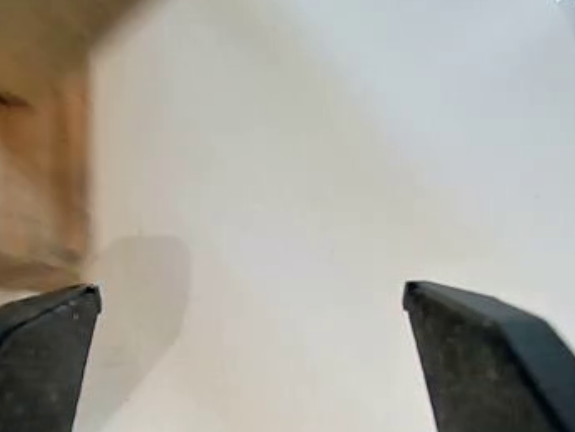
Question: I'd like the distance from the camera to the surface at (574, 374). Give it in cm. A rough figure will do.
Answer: 6

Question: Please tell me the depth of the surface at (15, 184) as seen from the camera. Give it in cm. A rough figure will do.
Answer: 11

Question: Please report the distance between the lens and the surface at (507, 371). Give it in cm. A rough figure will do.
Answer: 7

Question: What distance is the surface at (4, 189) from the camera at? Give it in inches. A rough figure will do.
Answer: 4

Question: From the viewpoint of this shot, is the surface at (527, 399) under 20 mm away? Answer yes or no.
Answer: No

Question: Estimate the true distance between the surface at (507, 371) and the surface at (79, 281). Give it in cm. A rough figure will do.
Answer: 10

